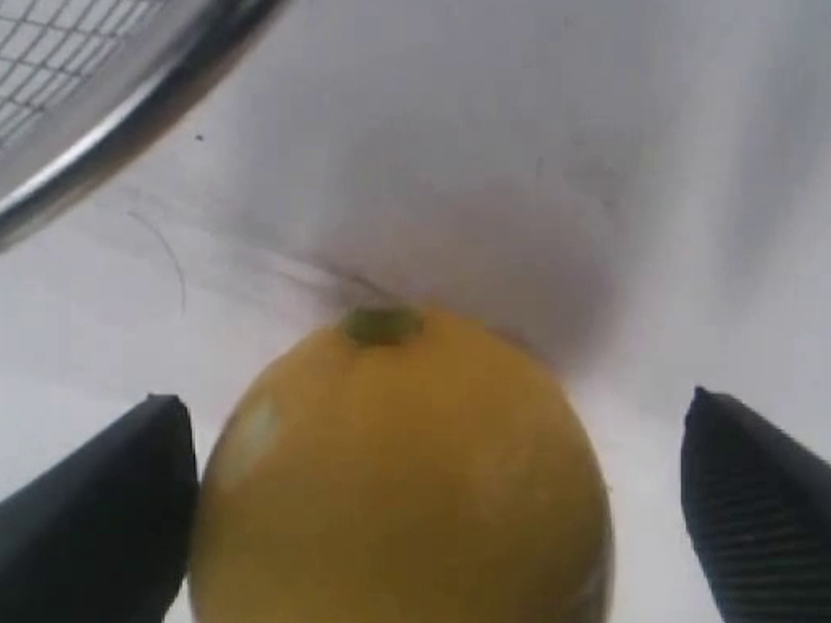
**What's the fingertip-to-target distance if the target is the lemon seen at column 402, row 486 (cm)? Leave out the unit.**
2.7

